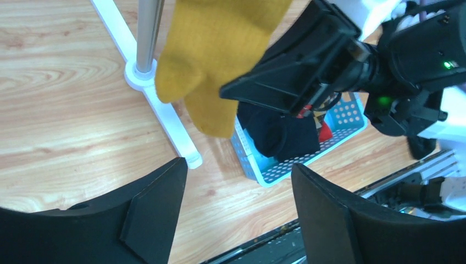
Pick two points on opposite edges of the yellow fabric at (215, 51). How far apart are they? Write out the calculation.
True span ≈ 7.6 cm
Edges: (169, 31), (251, 68)
Span in the image = √((251 - 169)² + (68 - 31)²) = 90 px
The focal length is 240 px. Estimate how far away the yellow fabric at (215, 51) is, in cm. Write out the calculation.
Distance from the camera = focal length × true span / span in the image = 240 × 7.6 / 90 = 20.3 cm
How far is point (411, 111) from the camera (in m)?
0.27
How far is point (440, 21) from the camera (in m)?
0.20
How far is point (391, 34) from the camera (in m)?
0.24
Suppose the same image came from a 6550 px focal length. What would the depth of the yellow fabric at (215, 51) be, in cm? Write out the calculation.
Distance from the camera = focal length × true span / span in the image = 6550 × 7.6 / 90 = 553.1 cm
